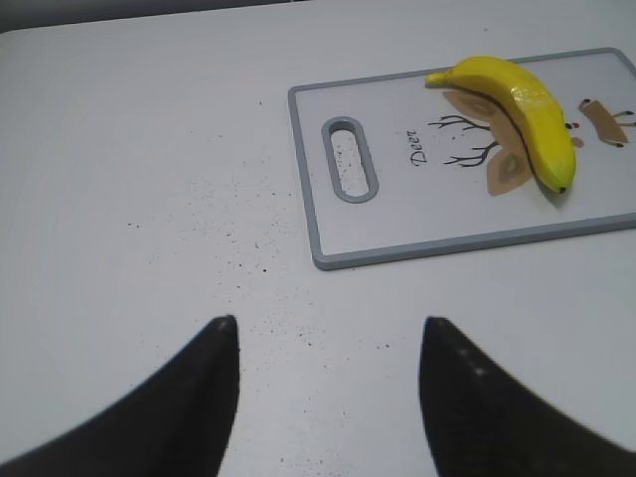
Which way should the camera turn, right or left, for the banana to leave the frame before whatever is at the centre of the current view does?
left

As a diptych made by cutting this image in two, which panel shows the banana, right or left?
right

